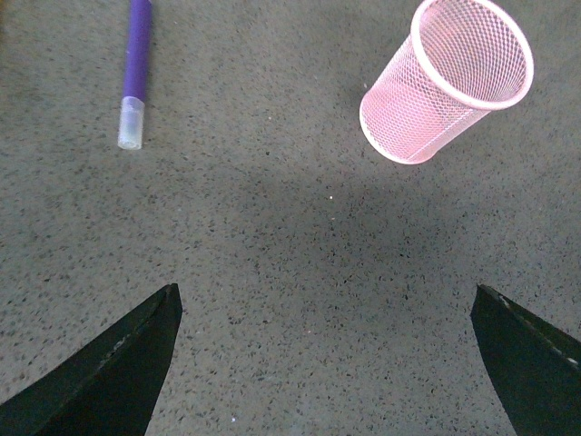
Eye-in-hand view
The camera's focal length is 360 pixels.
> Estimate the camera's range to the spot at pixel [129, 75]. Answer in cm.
The spot at pixel [129, 75] sits about 26.3cm away.
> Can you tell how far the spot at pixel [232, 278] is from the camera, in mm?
About 247mm from the camera.
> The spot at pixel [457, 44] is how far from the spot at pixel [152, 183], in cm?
Somewhere around 24.7cm.
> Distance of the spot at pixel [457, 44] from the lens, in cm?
Its depth is about 27.1cm.
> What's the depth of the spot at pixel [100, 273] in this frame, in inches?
It's about 9.0in away.
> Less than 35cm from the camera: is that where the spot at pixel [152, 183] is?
Yep
